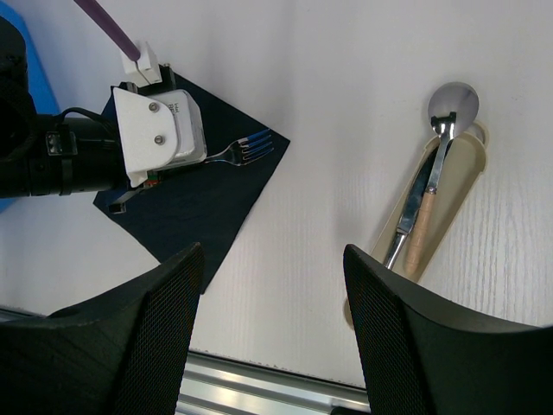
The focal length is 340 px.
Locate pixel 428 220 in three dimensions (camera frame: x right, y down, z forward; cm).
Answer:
(12.9, 1.1, 28.8)

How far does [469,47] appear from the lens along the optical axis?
28.7 centimetres

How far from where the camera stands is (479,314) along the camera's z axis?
0.073 metres

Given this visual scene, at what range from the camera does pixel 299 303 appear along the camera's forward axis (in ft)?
1.135

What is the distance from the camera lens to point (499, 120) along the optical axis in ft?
0.912

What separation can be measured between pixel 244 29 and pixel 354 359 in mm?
356

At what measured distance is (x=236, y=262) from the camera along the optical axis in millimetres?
369

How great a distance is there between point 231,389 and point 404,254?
243mm

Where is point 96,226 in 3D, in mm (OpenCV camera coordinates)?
(-236, 25, 438)

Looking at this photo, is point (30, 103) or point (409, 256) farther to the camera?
point (409, 256)

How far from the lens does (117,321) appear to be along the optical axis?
0.070 meters

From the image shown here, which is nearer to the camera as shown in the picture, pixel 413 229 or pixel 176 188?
pixel 413 229

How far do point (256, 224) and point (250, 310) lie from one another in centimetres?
9.4

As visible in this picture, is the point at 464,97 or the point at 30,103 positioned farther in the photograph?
the point at 464,97

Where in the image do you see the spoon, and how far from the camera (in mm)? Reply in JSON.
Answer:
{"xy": [452, 104], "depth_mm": 283}

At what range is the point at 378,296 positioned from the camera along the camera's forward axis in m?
0.096

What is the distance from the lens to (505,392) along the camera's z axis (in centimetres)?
4.8

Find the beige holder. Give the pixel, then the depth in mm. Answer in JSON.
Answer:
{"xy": [473, 160], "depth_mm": 282}

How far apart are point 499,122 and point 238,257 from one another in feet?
0.901
